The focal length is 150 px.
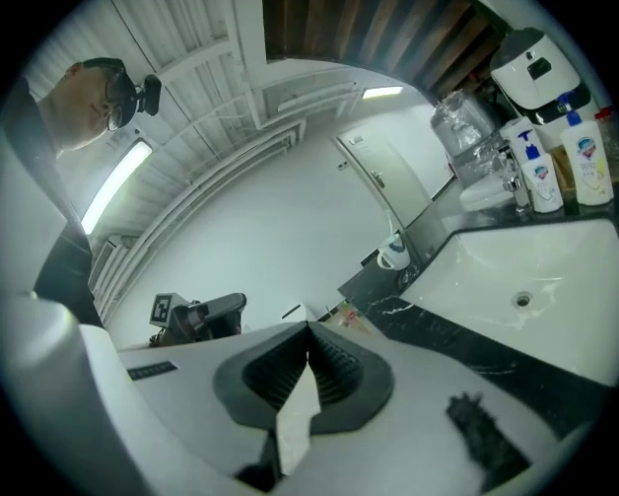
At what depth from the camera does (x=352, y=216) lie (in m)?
2.227

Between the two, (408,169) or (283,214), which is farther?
(408,169)

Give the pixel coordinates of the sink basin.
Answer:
(544, 266)

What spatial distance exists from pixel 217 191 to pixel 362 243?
2.396m

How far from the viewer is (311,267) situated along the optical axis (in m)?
2.136

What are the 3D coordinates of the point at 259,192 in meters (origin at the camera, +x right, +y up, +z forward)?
(-0.744, 0.824, 2.081)

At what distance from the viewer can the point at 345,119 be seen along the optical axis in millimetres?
2296

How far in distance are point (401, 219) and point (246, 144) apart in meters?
2.669

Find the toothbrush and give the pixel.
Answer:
(391, 229)

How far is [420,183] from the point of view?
2.417m

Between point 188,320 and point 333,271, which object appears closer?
point 188,320

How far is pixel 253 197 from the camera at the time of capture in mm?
2070

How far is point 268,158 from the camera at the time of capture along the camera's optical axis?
2110mm

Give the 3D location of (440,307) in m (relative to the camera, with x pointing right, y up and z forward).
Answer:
(0.260, -0.119, 0.229)

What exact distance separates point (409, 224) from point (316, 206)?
5.571 feet

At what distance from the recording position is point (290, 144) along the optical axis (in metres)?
2.109

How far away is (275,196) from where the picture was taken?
210.4 cm

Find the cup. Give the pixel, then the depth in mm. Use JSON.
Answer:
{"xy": [392, 253], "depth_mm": 393}

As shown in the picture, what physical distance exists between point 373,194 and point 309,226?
1.202 m

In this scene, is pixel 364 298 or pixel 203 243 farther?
pixel 203 243
